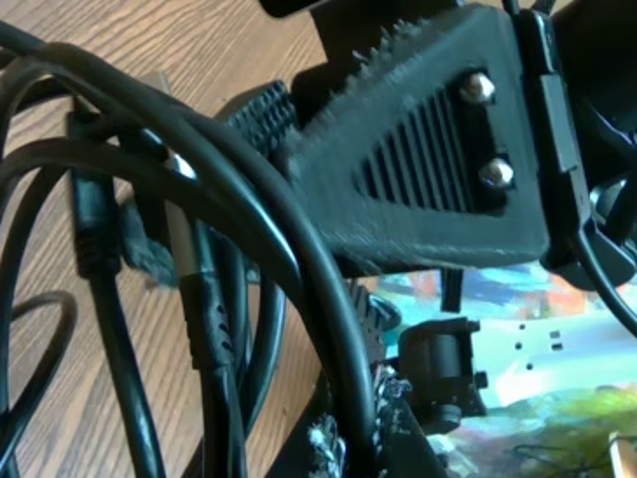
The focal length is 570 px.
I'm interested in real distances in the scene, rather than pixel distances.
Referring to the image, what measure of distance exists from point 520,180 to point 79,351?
13.63 inches

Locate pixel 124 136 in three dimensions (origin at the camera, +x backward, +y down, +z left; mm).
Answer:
(-97, -17, 32)

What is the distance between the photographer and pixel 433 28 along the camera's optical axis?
0.419 ft

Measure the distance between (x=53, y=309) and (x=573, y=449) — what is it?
148.1 cm

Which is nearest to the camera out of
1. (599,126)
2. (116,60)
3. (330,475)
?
(330,475)

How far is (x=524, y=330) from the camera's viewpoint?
45.9 cm

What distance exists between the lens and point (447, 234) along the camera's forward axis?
12.1cm

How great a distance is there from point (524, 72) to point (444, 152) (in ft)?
0.136

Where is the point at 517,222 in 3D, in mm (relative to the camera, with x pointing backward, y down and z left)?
(-133, -4, -48)

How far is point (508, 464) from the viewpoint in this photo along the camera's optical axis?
62.56 inches

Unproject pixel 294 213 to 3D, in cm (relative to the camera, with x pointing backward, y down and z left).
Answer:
(-8.5, -0.4, 0.3)

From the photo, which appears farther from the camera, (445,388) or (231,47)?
(231,47)

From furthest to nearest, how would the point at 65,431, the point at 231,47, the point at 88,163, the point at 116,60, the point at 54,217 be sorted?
the point at 231,47 → the point at 116,60 → the point at 54,217 → the point at 65,431 → the point at 88,163

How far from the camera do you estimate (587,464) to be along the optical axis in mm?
1396

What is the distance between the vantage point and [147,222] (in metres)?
0.121

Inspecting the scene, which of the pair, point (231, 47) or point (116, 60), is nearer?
point (116, 60)

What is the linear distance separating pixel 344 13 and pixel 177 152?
122 millimetres

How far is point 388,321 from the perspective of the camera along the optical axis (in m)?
0.657

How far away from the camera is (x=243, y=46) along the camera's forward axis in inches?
26.73

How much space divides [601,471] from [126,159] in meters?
1.568

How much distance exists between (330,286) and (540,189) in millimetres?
91

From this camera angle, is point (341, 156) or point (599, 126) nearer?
point (341, 156)

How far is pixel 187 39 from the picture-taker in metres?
0.601
